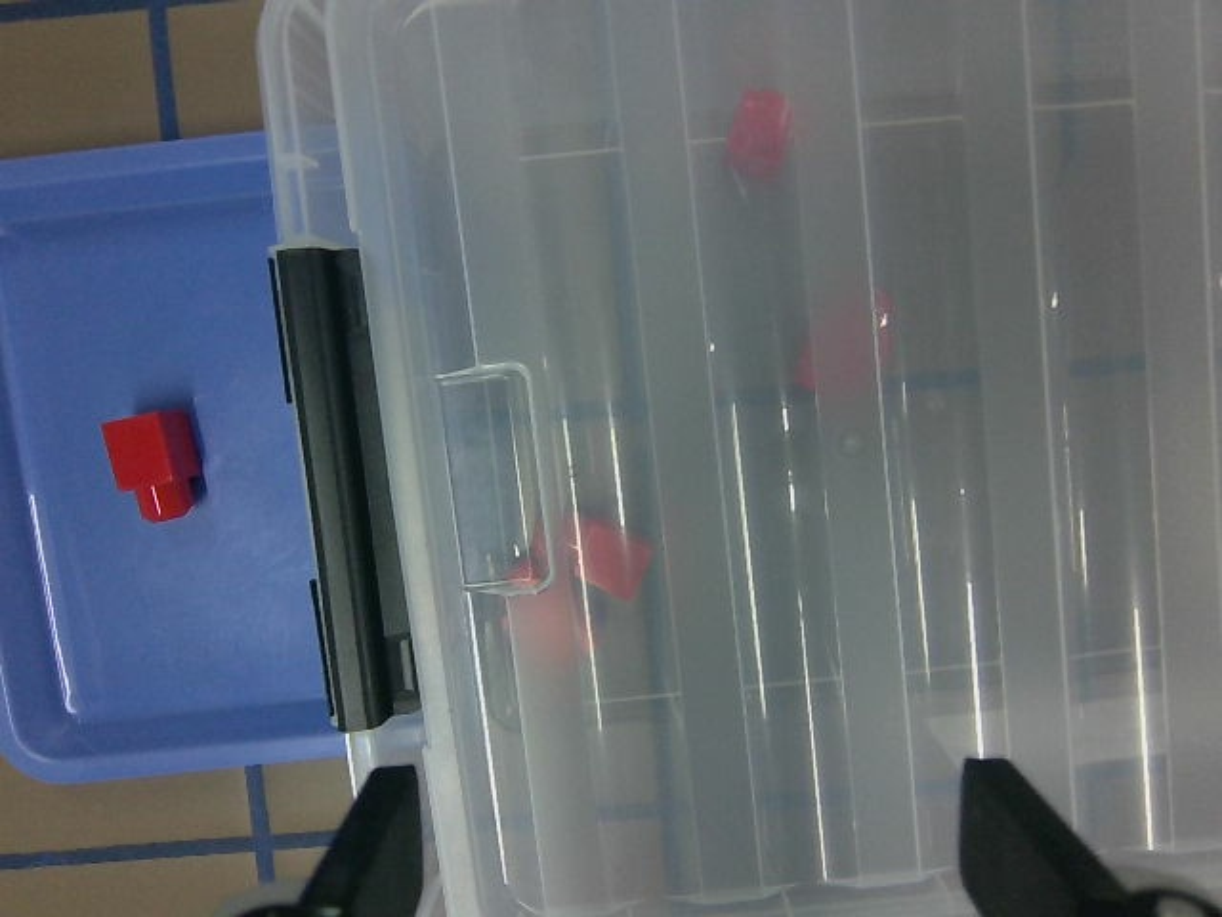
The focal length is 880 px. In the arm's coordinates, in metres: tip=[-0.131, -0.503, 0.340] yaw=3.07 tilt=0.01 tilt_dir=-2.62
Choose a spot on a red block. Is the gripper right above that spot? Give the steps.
Red block: pixel (149, 447)
Going straight down, the gripper lands at: (634, 501)
Offset right in the picture: about -0.262 m
Offset up in the picture: about 0.034 m
Picture right, in the arm's axes = (cos(yaw), sin(yaw)) = (cos(3.07), sin(3.07)) = (-0.997, 0.072)
Picture up, in the arm's axes = (-sin(yaw), cos(yaw)) = (-0.072, -0.997)
Move = offset right * picture right + offset up * picture up = -0.262 * (-0.997, 0.072) + 0.034 * (-0.072, -0.997) = (0.259, -0.053) m
New position = tip + move = (-0.131, -0.503) + (0.259, -0.053) = (0.128, -0.556) m
Distance to move = sqrt(0.259^2 + (-0.053)^2) = 0.264 m
Lined up (within 0.02 m)? 0.264 >= 0.02, so no
